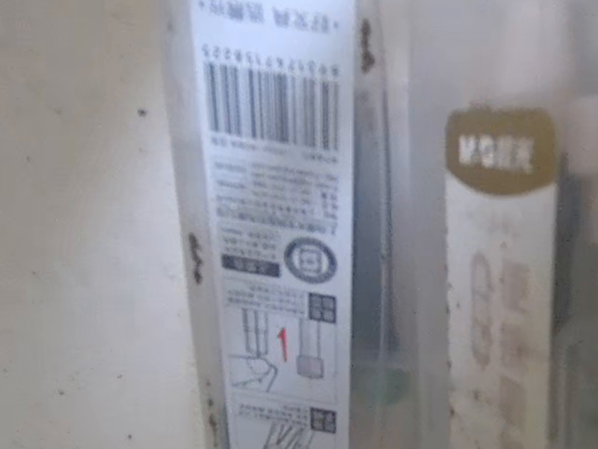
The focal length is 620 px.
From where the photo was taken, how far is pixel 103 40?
11.8 centimetres

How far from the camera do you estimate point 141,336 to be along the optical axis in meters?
0.131

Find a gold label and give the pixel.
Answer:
[545,330]

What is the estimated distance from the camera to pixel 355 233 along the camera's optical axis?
0.097 meters

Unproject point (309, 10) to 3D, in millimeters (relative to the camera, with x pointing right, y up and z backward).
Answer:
(3, 26, -93)

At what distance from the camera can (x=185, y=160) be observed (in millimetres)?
112

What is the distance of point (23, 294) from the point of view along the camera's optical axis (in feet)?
0.456

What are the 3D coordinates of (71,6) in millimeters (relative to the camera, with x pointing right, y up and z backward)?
(-32, 30, -119)

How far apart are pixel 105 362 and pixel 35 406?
0.021 m

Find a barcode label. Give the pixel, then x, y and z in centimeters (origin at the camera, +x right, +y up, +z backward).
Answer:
(277, 213), at (-0.2, 0.1, -10.2)

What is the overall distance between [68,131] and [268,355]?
0.160 ft

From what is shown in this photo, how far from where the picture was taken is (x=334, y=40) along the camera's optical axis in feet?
0.302

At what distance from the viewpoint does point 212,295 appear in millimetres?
115

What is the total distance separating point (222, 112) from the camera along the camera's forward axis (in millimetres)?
103
